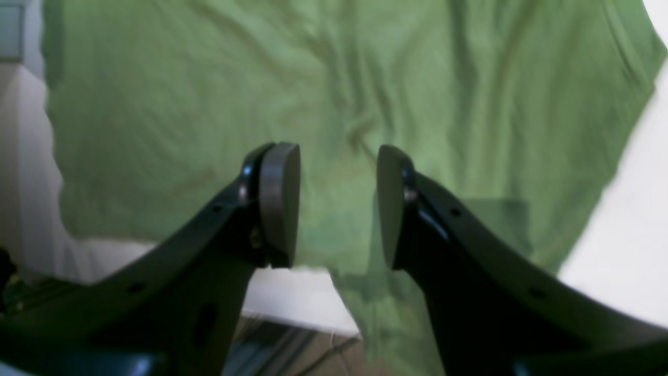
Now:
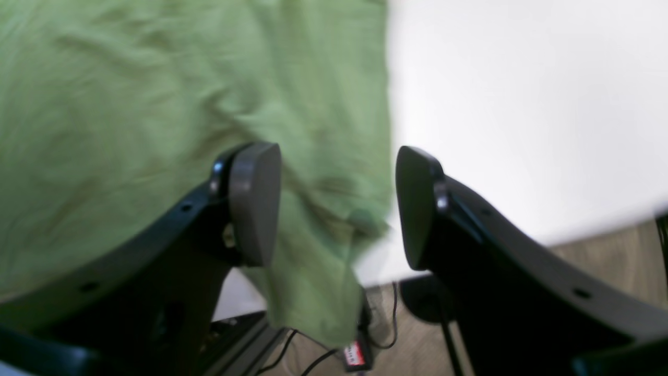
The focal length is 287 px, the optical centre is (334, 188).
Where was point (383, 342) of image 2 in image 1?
hidden
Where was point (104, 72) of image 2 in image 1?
[244, 61]
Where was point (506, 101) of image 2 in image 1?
out of view
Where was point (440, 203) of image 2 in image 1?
on the gripper
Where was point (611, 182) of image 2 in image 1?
out of view
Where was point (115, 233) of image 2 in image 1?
hidden
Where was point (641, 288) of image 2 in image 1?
out of view
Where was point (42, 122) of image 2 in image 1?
[171, 94]
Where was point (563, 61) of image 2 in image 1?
out of view
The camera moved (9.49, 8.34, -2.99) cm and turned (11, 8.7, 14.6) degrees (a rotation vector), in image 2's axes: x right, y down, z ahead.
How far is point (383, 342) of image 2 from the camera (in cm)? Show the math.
In image 1: hidden, so can't triangulate
Depth ≈ 95.2 cm
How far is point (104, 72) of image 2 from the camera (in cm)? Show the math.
In image 1: (244, 61)
Lens distortion: small
With the camera's turn undone = (244, 61) rotated by (-11, -8.7, -14.6) degrees = (177, 148)
Shift in y = 148 − 72 = 76 px
Pixels from centre = 148 − 188 = -40 px
Depth = (focal length × move down − pixels from centre × move ahead) ÷ shift = (287 × 8.34 − (-40) × (-2.99)) ÷ 76 = (2393.58 − 119.6) ÷ 76 = 2273.98 ÷ 76 = 29.9 cm
